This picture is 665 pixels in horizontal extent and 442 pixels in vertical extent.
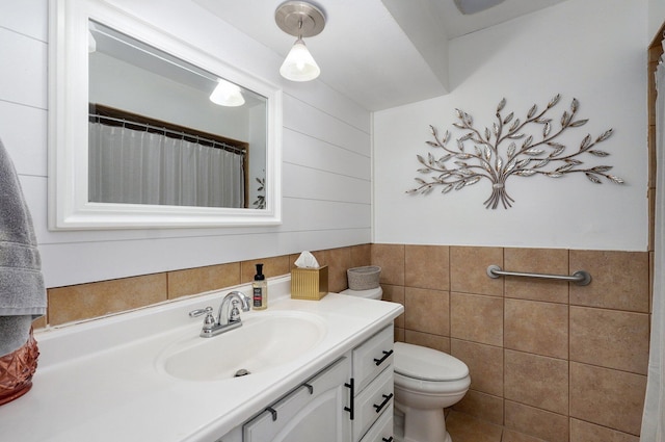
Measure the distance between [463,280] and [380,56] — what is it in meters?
1.35

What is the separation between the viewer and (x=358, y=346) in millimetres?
1065

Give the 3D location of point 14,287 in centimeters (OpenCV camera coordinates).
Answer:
(-55, 11, 52)

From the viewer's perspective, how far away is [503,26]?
1763 millimetres

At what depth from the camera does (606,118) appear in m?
1.49

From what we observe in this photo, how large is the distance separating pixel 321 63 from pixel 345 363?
1409 millimetres

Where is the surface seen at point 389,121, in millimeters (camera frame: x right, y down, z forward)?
(403, -709, 2152)

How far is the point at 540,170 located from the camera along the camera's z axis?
163 cm

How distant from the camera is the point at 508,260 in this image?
5.64 feet

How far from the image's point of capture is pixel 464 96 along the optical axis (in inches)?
73.3

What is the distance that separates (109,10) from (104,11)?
17 millimetres

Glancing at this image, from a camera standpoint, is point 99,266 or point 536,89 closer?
point 99,266

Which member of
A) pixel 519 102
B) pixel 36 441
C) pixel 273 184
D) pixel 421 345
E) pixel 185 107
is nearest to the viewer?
pixel 36 441

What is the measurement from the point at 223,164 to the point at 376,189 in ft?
4.07

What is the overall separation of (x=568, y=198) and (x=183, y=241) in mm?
1841

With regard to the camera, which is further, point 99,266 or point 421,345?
point 421,345

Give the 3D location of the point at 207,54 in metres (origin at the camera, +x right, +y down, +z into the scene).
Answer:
(-0.48, -0.63, 1.15)

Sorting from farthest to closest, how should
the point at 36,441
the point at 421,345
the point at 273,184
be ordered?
the point at 421,345 > the point at 273,184 > the point at 36,441

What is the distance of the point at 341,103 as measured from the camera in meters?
1.91

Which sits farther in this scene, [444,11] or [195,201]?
[444,11]

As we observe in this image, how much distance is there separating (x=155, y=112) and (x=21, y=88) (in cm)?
32

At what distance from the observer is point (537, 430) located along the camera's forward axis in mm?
1646

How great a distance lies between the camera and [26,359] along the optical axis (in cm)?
65
